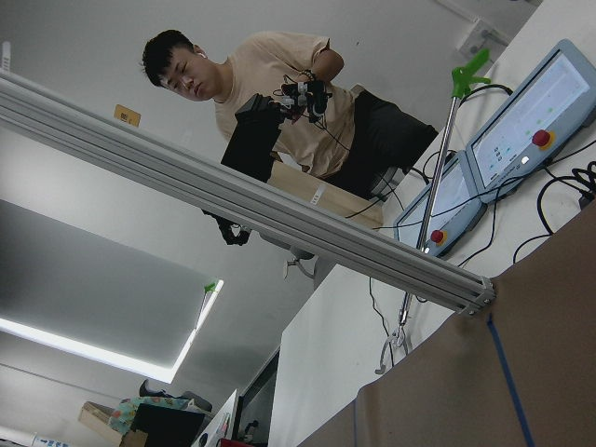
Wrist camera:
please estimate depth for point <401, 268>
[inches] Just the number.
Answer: 24.2
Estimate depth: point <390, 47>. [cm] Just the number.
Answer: 227.2
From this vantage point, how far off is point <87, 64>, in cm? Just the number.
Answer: 244.5
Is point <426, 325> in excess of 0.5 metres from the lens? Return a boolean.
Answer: True
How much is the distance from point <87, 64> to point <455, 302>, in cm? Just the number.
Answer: 251.7
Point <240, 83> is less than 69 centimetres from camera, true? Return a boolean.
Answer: False
